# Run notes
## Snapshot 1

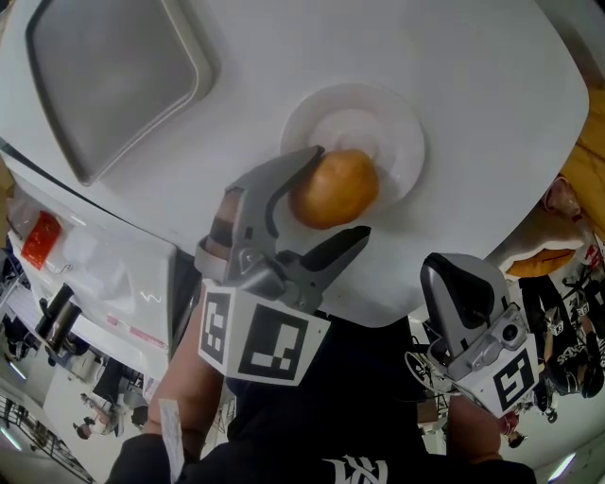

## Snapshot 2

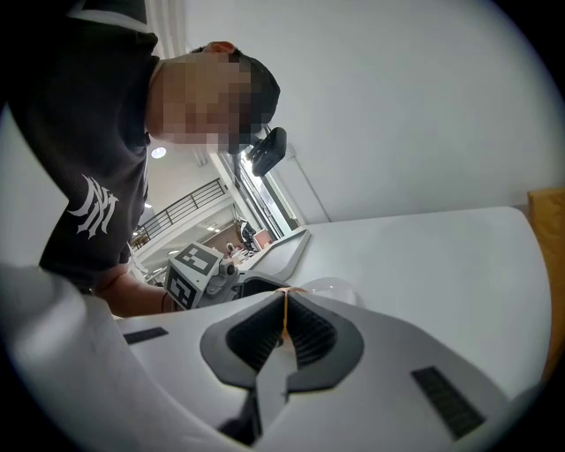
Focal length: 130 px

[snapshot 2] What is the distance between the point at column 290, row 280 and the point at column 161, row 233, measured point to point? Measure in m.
As the crow flies, the point at column 290, row 280 to the point at column 161, row 233 is 6.30 m.

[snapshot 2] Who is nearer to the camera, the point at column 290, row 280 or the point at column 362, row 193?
Depth-wise, of the point at column 290, row 280 and the point at column 362, row 193, the nearer is the point at column 290, row 280.

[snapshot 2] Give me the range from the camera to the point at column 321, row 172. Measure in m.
The estimated depth of the point at column 321, row 172 from the camera is 0.68 m.

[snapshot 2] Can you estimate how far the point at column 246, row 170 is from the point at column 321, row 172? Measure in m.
The direct distance between the point at column 321, row 172 and the point at column 246, row 170 works out to 2.37 m.

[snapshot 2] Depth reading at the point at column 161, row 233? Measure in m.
Along the camera's viewing axis, the point at column 161, row 233 is 4.21 m out.

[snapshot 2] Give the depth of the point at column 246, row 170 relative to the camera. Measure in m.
The distance from the camera to the point at column 246, row 170 is 2.64 m.

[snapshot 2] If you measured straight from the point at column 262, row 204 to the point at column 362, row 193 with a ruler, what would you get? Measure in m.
The segment joining the point at column 262, row 204 and the point at column 362, row 193 has a length of 2.54 m.

